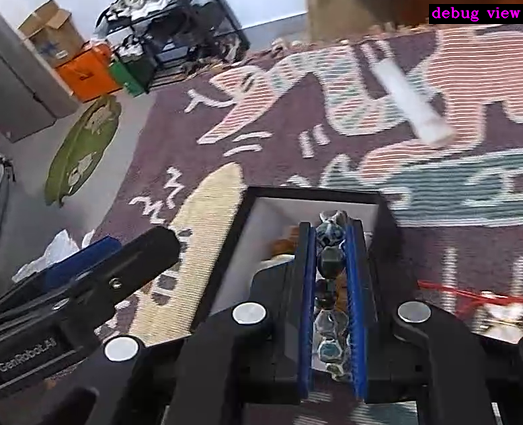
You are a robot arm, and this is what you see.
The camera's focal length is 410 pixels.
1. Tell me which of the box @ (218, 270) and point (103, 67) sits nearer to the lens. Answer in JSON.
{"answer": "box @ (218, 270)"}
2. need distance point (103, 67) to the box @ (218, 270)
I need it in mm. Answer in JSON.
{"answer_mm": 2383}
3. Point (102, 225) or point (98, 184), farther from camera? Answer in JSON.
{"answer": "point (98, 184)"}
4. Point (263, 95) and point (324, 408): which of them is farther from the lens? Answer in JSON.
{"answer": "point (263, 95)"}
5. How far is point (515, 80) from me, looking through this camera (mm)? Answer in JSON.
{"answer_mm": 295}
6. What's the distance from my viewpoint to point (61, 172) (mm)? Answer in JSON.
{"answer_mm": 2254}
